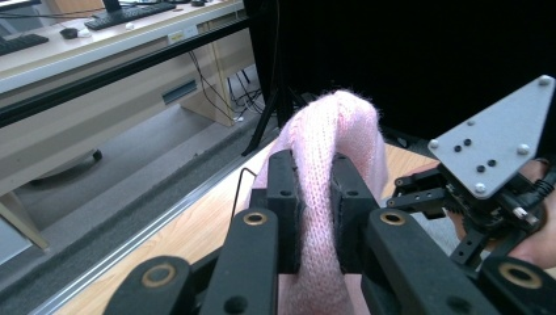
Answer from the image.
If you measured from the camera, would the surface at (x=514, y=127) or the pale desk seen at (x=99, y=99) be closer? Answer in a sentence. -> Of the surface at (x=514, y=127) and the pale desk seen at (x=99, y=99), nearest the camera position is the surface at (x=514, y=127).
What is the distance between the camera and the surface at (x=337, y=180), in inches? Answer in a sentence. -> From the lens, the surface at (x=337, y=180) is about 3.4 in away.
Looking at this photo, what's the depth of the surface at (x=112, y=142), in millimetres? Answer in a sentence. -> The surface at (x=112, y=142) has a depth from the camera of 1871 mm.
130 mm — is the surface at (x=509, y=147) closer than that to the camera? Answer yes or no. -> No
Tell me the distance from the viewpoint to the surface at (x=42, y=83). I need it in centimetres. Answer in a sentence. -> From where the picture was taken, the surface at (x=42, y=83) is about 103.4 cm away.
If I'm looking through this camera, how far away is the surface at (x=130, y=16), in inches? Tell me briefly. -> The depth of the surface at (x=130, y=16) is 54.0 in.
